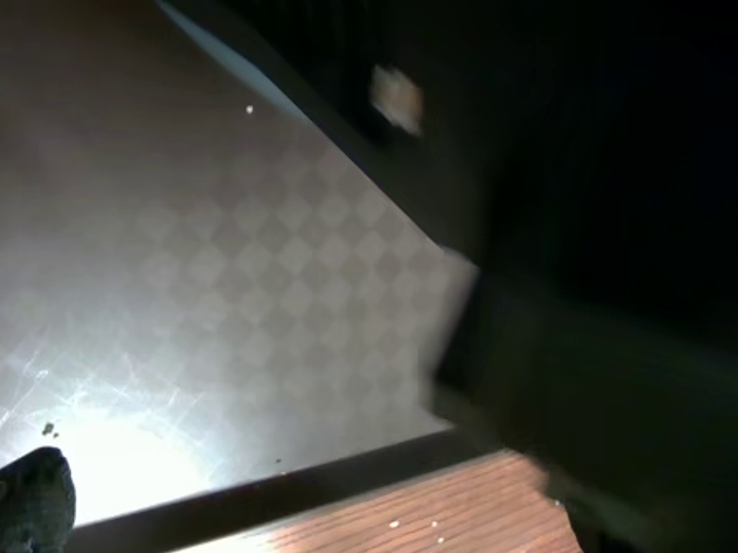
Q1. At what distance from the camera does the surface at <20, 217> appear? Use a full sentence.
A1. The surface at <20, 217> sits 16.2 cm from the camera.

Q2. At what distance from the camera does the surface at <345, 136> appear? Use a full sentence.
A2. Seen from the camera, the surface at <345, 136> lies at a depth of 7.4 cm.

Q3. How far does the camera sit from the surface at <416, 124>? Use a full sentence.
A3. In camera coordinates, the surface at <416, 124> has a depth of 6.4 cm.

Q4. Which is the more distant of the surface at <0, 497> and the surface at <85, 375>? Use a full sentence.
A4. Of the two, the surface at <0, 497> and the surface at <85, 375>, the farther is the surface at <85, 375>.

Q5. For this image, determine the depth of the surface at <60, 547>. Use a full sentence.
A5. Seen from the camera, the surface at <60, 547> lies at a depth of 8.5 cm.

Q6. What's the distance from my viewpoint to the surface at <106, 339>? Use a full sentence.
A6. Along the camera's viewing axis, the surface at <106, 339> is 18.1 cm out.

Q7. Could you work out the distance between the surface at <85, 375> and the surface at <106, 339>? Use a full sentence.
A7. The distance of the surface at <85, 375> from the surface at <106, 339> is about 1.5 cm.

